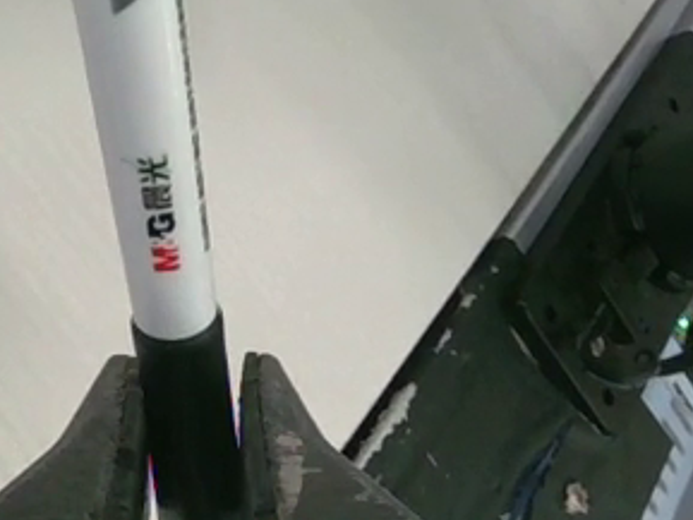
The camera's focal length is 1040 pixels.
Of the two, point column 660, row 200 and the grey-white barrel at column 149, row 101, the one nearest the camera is the grey-white barrel at column 149, row 101.
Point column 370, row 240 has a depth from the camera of 0.336m.
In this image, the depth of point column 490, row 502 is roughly 0.346m.
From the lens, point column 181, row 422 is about 0.123m away.
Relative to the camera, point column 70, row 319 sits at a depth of 0.258m.
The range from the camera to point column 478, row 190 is 0.377m.
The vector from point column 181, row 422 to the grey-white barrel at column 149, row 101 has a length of 0.043m.
